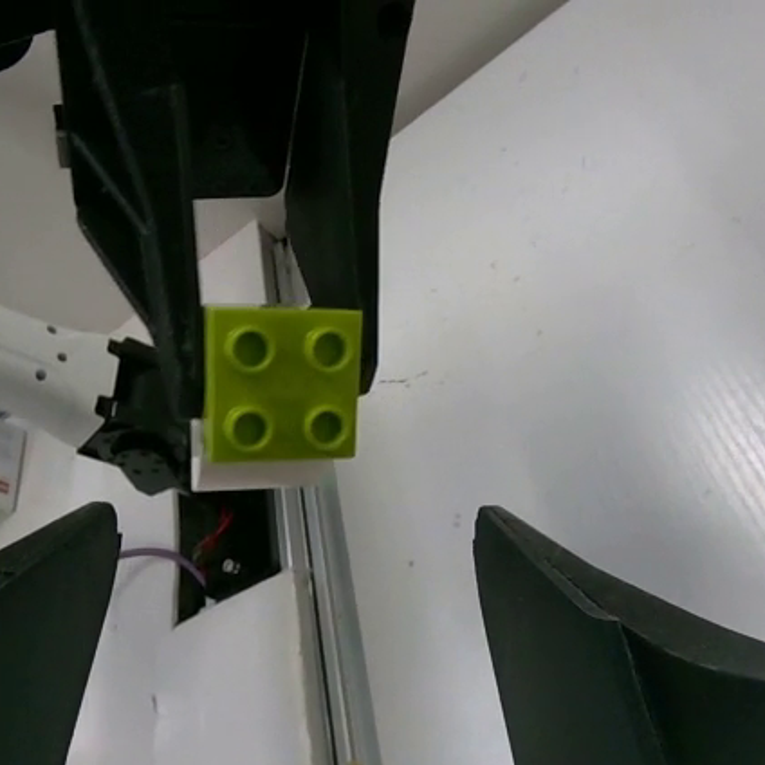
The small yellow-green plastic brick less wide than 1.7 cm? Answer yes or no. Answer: No
